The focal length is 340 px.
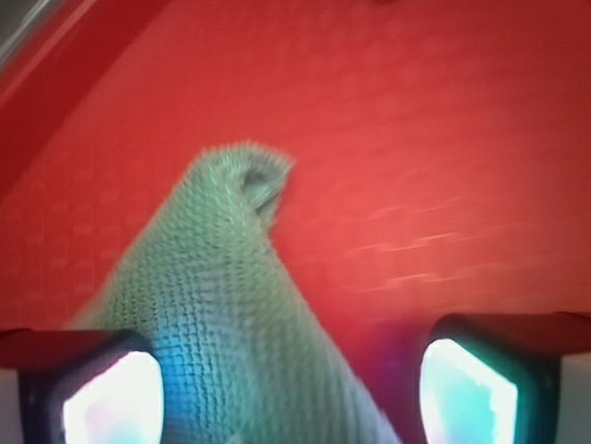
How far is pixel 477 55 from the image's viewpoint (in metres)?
0.106

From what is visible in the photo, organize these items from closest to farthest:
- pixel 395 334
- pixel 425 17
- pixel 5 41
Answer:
pixel 395 334 → pixel 425 17 → pixel 5 41

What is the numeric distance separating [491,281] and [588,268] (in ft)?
0.091

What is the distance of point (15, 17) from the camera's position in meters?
0.178

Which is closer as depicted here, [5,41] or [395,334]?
[395,334]

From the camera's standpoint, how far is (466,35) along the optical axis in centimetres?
10.8

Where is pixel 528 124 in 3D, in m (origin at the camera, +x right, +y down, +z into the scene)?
(0.069, -0.029, 0.100)

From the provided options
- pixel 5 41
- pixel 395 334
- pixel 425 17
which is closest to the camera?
pixel 395 334

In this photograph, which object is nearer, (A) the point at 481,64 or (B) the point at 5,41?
(A) the point at 481,64

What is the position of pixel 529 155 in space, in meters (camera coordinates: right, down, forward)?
(0.068, -0.019, 0.099)

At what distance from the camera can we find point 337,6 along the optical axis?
0.115 metres

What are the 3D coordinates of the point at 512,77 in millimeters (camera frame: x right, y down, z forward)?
(67, -44, 104)

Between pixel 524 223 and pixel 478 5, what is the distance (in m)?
0.074

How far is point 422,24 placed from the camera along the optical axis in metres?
0.111

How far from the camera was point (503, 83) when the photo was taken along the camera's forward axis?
10.4 cm

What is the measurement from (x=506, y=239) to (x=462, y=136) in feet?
0.105

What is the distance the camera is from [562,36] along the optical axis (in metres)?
0.105

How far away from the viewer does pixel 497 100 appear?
0.337ft

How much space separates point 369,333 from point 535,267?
0.160 feet

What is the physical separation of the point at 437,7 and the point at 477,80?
2.9 cm

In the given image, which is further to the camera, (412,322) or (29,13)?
(29,13)

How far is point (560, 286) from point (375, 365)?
0.179ft

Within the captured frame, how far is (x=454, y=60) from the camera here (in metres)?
0.107
